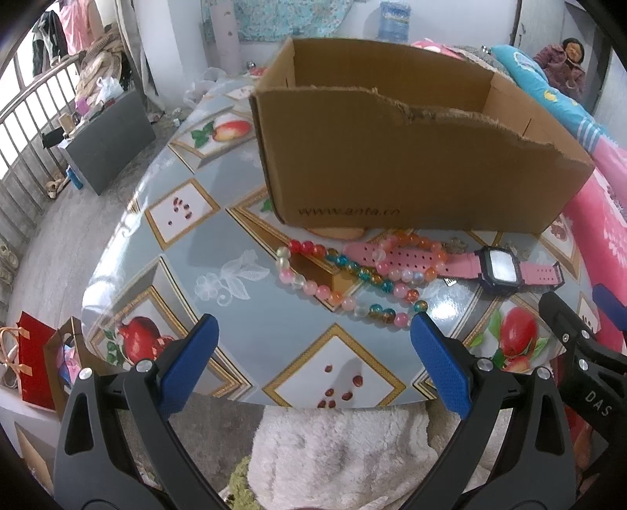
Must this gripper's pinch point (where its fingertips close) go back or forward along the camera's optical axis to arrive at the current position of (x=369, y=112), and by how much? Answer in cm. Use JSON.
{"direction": "back", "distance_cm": 2.8}

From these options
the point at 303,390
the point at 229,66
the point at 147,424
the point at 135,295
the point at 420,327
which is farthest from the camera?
the point at 229,66

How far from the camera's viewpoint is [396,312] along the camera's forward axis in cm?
15.4

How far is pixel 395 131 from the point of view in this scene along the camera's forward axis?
4.40 inches

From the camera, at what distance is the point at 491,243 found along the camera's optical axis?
0.18 meters

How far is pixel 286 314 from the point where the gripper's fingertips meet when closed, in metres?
0.03

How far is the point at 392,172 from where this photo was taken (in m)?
0.14

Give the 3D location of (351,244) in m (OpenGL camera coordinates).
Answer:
(0.028, 0.004, -0.183)

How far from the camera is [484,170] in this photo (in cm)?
12.5

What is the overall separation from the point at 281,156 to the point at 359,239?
0.293 ft

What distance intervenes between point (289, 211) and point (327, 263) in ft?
0.15

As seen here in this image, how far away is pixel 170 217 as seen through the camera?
20.2cm

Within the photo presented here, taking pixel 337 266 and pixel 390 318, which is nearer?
pixel 390 318

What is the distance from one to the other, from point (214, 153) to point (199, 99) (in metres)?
1.49

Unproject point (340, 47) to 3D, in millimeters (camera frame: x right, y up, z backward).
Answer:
(32, 252, -219)

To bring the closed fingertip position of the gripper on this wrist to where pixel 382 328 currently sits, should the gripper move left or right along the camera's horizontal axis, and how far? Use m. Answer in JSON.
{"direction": "right", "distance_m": 0.045}

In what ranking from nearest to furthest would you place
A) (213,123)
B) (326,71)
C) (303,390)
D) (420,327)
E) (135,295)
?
(420,327) → (303,390) → (135,295) → (326,71) → (213,123)

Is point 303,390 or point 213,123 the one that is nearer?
point 303,390

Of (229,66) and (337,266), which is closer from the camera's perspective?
(337,266)

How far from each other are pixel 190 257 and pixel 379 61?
314mm

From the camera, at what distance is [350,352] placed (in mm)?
142

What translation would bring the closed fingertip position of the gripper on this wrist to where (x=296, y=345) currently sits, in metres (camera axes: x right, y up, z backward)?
(-0.011, -0.026, -0.015)

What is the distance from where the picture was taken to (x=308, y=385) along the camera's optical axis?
13.5cm

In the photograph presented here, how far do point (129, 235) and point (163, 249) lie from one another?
0.194 ft

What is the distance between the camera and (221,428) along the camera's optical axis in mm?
465

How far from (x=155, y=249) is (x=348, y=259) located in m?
0.17

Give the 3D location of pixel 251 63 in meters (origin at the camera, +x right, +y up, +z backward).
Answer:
(-0.537, 1.567, -1.527)
